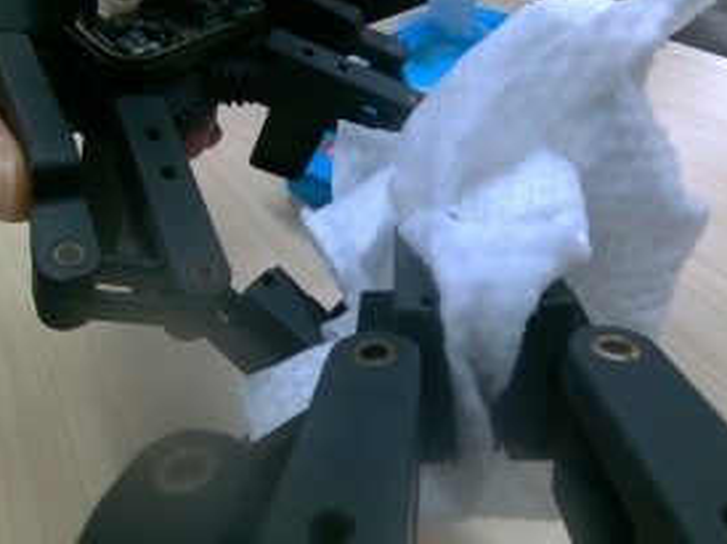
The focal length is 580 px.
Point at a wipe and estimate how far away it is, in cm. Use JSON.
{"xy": [524, 181], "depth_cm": 7.7}
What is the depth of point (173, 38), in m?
0.13
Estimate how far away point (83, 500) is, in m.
0.24
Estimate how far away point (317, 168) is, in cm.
35.2
